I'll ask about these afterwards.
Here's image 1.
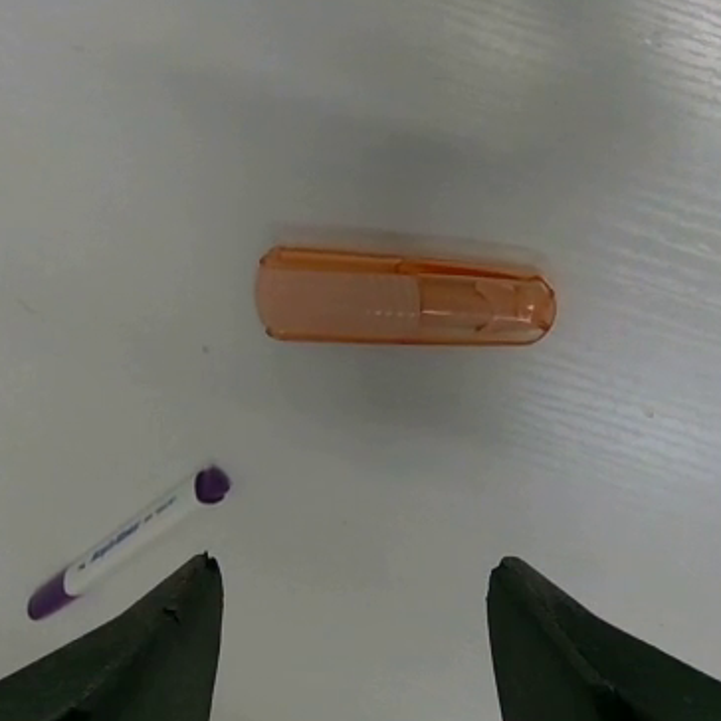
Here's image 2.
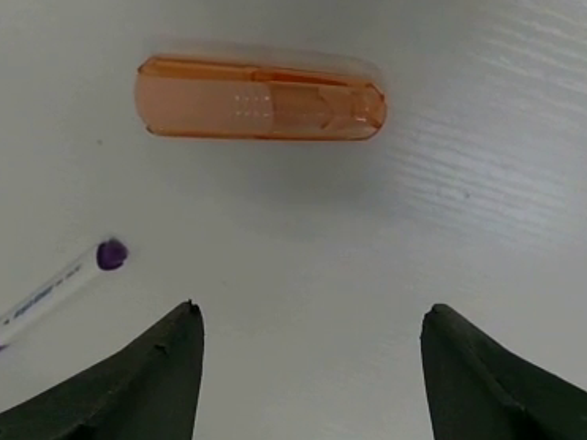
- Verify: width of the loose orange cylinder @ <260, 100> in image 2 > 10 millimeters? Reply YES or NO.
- YES
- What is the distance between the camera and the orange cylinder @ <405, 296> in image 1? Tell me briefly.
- It's 216 millimeters away.
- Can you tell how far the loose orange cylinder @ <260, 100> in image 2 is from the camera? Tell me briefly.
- The camera is 205 millimeters from the loose orange cylinder @ <260, 100> in image 2.
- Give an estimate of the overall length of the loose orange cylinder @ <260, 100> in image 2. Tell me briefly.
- Approximately 85 millimeters.
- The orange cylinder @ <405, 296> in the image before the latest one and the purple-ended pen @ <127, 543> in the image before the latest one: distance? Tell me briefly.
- ~152 millimeters
